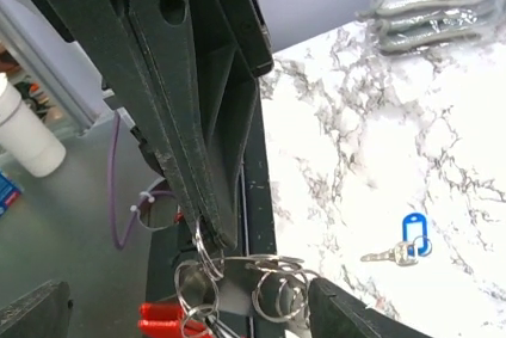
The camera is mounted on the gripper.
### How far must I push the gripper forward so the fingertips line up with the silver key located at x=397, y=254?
7.3 inches forward.

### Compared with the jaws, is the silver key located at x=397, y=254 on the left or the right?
Easy: right.

